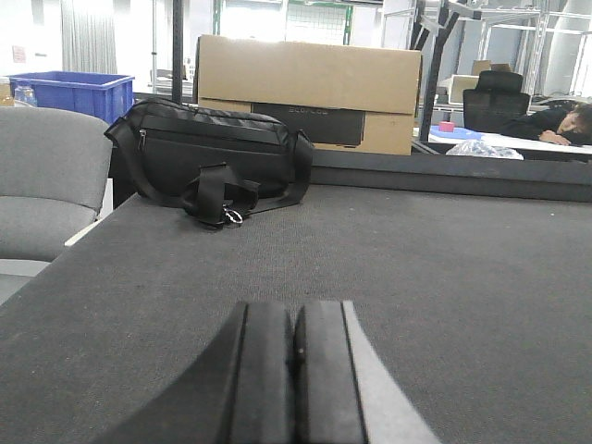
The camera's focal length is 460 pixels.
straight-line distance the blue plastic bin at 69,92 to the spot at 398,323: 1.356m
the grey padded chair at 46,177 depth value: 1.172m
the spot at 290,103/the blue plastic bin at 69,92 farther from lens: The blue plastic bin at 69,92
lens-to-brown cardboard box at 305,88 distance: 0.927m
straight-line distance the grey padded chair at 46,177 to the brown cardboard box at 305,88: 0.714m
